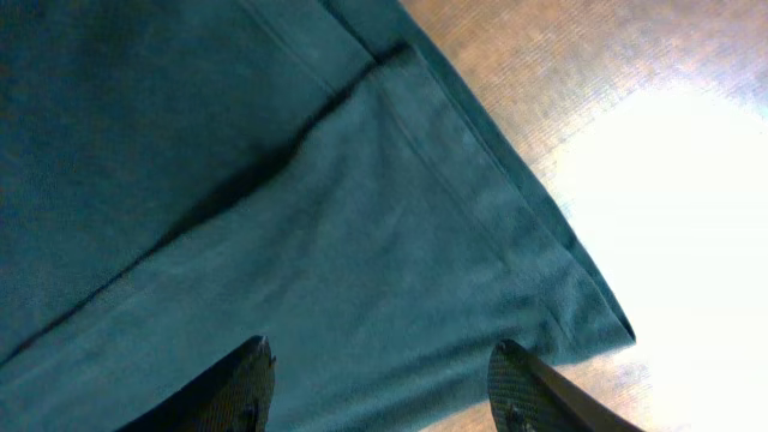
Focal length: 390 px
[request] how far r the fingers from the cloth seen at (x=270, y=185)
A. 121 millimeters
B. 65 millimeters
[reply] A.
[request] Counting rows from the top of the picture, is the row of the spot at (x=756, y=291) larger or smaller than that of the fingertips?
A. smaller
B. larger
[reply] A.
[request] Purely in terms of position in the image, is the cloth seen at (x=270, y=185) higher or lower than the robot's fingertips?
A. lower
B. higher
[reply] B.
